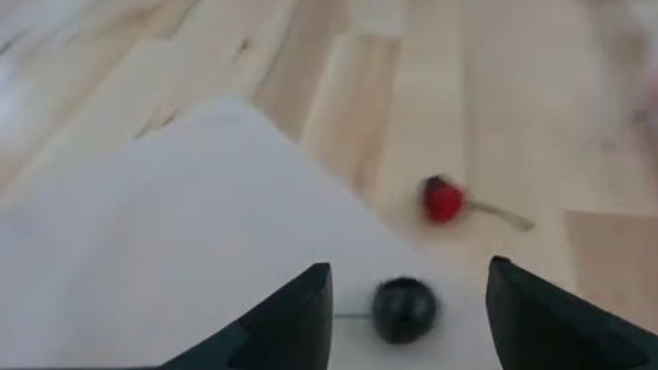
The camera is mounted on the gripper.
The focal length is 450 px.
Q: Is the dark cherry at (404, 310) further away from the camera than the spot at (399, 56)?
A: no
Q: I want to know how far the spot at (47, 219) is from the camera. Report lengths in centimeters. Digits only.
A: 21.8
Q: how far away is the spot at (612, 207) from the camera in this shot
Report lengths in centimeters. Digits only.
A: 21.2
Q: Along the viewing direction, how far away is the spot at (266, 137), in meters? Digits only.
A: 0.255
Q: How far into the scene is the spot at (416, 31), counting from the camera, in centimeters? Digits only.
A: 33.7
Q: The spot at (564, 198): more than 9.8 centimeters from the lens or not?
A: yes
